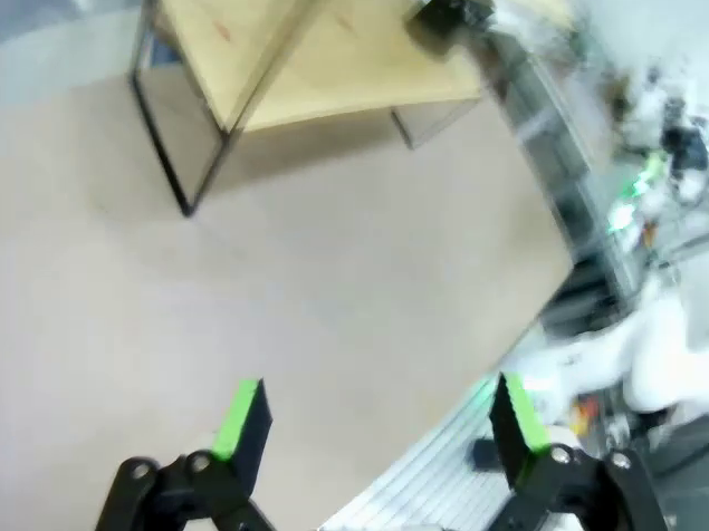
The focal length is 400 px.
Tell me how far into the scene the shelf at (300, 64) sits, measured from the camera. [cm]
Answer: Roughly 36.9 cm.
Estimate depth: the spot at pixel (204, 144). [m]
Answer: Roughly 0.475 m.
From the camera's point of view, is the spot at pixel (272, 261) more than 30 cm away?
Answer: Yes.
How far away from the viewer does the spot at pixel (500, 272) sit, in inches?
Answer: Roughly 30.1 in.
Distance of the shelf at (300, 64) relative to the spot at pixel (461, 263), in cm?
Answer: Roughly 45.3 cm.
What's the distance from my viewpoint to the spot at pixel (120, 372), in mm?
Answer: Roughly 341 mm.
